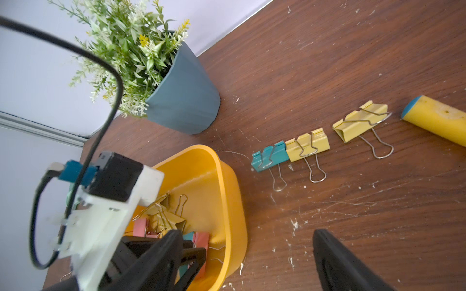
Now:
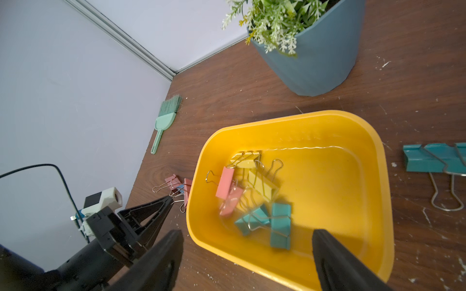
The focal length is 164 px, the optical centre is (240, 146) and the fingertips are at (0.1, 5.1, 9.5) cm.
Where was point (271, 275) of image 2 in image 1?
out of view
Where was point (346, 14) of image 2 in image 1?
[183, 76]
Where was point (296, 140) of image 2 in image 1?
[184, 175]
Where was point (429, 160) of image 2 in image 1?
[264, 160]
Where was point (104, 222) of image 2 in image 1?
out of view
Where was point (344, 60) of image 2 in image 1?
[204, 104]
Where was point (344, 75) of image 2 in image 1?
[213, 113]
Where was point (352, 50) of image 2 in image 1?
[208, 96]
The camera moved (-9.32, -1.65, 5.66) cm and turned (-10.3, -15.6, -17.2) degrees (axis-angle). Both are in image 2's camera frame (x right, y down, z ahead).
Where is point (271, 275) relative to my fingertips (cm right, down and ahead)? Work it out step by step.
In image 1: out of view, so can't triangulate
Depth ≈ 15.5 cm
Right of the camera ≈ 2.9 cm
Down from the camera ≈ 11.4 cm
From the fingertips = (right, down, depth) - fingertips = (2.9, 11.4, 15.5) - (0.1, 5.1, 9.5) = (2.8, 6.3, 6.0) cm
Between the fingers? no
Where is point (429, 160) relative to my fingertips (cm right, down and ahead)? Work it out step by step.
In image 1: (264, 160)
Lens distortion: small
Corrected for the turn = (264, 160) rotated by (10.3, 15.6, 17.2) degrees = (311, 145)
Disparity in x = 311 - 429 = -118 px
Pixels from centre = 311 - 240 = 71 px
Depth = (focal length × move right - pixels from centre × move ahead) / disparity = (164 × (-9.32) - 71 × 5.66) / (-118) = (-1528.48 - 401.86) / (-118) = -1930.34 / (-118) = 16.4 cm
Right of the camera = (x - centre x) × depth / focal length = (429 - 240) × 16.4 / 164 = 18.9 cm
Down from the camera = (y - centre y) × depth / focal length = (160 - 146) × 16.4 / 164 = 1.4 cm
From the fingertips = (right, down, depth) - fingertips = (18.9, 1.4, 16.4) - (0.1, 5.1, 9.5) = (18.8, -3.7, 6.9) cm
Between the fingers? no
